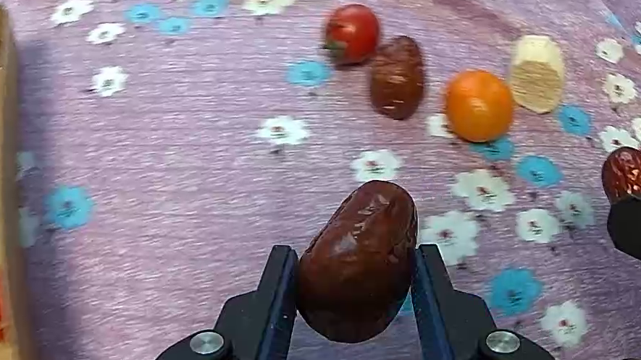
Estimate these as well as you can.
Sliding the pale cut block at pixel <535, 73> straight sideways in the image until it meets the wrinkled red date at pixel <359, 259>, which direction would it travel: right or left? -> left
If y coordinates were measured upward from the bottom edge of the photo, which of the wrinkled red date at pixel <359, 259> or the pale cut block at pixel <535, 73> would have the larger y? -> the pale cut block
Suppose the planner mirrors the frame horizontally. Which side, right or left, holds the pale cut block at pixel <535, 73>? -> left
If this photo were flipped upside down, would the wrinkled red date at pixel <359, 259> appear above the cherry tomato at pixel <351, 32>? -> yes
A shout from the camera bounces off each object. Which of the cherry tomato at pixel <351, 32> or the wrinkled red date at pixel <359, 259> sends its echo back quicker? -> the wrinkled red date
